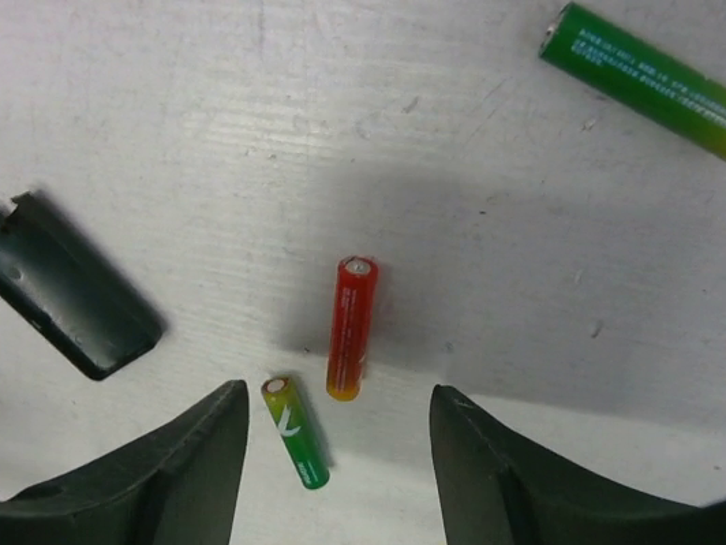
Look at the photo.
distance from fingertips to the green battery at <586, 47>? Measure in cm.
Around 9.9 cm, I'd say.
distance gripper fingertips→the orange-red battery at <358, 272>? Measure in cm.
The gap is 3.6 cm.
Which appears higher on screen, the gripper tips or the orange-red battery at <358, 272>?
The orange-red battery at <358, 272> is higher in the picture.
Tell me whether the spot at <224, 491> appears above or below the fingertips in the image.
The spot at <224, 491> appears below the fingertips in the image.
